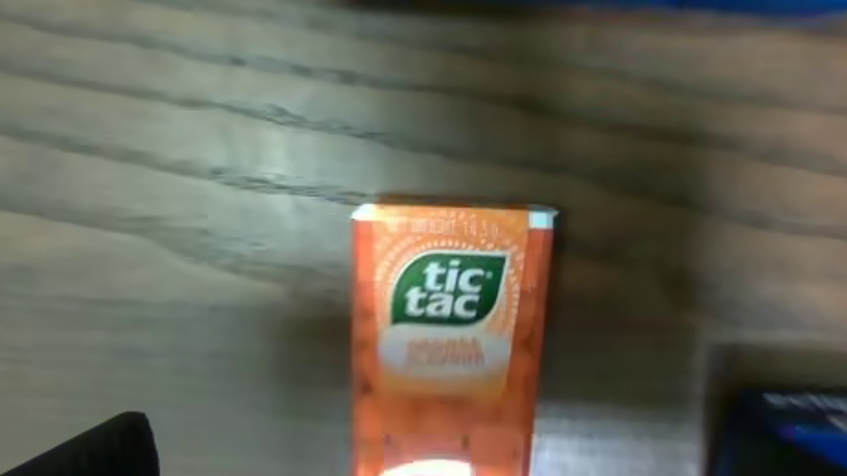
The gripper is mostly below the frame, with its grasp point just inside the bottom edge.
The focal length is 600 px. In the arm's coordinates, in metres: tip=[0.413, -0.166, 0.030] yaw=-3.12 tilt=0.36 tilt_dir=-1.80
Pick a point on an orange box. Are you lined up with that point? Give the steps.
Orange box: at (452, 260)
Going straight down, the gripper lands at: (427, 401)
Offset right in the picture: about 0.005 m
Offset up in the picture: about 0.029 m
Picture right, in the arm's axes = (cos(yaw), sin(yaw)) = (cos(-3.12), sin(-3.12)) = (-1.000, -0.022)
Picture up, in the arm's axes = (-sin(yaw), cos(yaw)) = (0.022, -1.000)
Move = offset right * picture right + offset up * picture up = 0.005 * (-1.000, -0.022) + 0.029 * (0.022, -1.000) = (-0.004, -0.029) m
Target = tip + move = (0.413, -0.166) + (-0.004, -0.029) = (0.409, -0.195) m
Distance to move = sqrt((-0.004)^2 + (-0.029)^2) = 0.029 m
Lined up (within 0.02 m)? 0.029 >= 0.02, so no
